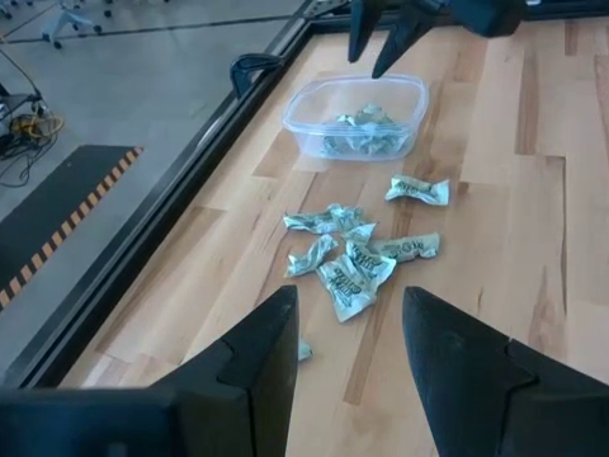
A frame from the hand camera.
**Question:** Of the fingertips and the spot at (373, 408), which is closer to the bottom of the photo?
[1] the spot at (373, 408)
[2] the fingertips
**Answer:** 1

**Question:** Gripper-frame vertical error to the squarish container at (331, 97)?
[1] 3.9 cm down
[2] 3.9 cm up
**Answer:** 2

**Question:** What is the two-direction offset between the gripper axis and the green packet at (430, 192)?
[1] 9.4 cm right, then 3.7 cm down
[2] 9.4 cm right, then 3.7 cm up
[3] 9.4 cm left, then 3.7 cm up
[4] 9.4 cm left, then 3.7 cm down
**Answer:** 1

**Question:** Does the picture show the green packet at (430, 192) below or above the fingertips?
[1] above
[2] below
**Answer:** 1

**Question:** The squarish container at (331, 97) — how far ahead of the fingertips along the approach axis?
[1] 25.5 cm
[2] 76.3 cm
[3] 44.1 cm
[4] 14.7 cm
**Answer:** 3

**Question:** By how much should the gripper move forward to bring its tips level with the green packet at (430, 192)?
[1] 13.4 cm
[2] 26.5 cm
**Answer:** 2

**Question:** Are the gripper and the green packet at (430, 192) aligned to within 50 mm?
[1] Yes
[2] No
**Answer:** 2

